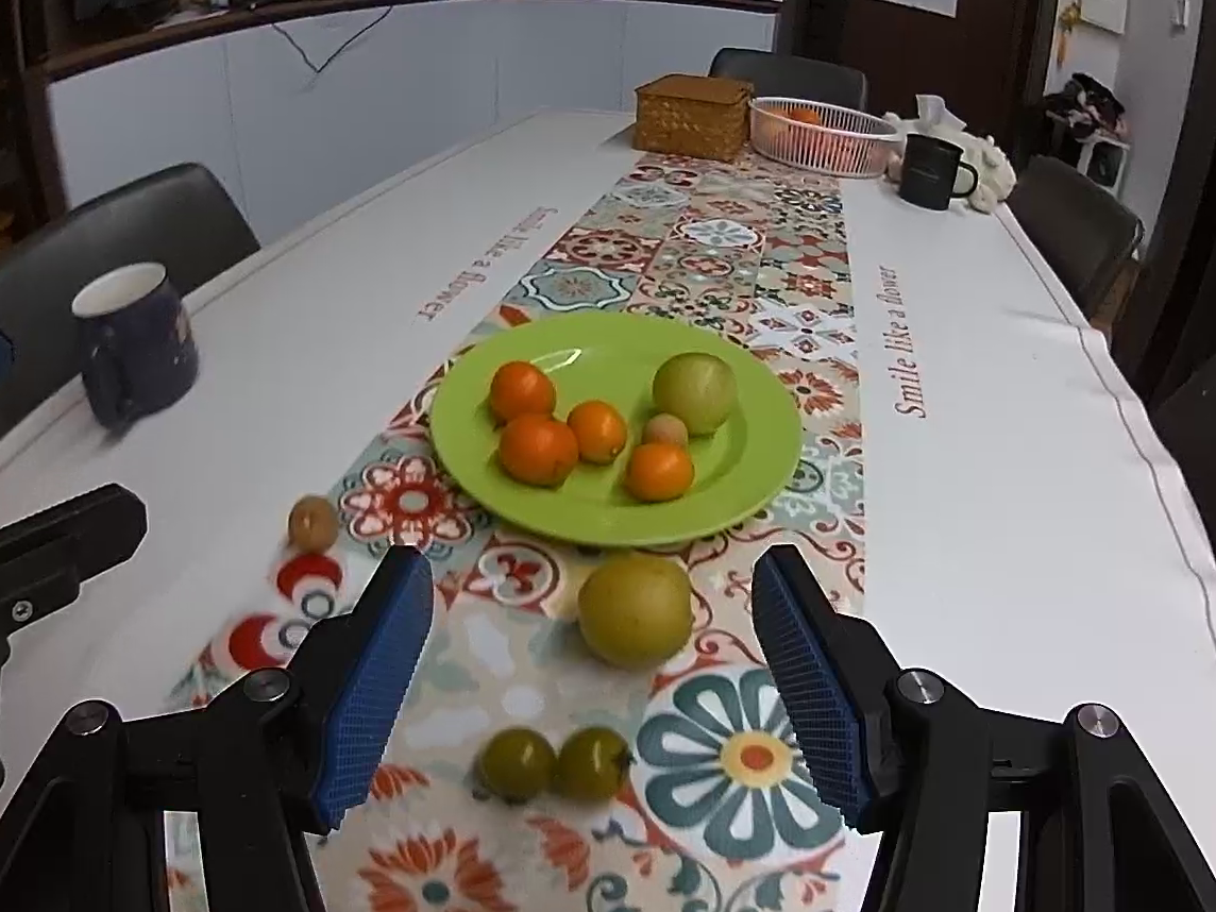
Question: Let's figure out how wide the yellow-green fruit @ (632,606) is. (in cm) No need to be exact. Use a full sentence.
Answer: Measured across, the yellow-green fruit @ (632,606) comes to 4 cm.

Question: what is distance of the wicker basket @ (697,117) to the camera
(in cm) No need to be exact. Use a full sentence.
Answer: In camera coordinates, the wicker basket @ (697,117) has a depth of 92 cm.

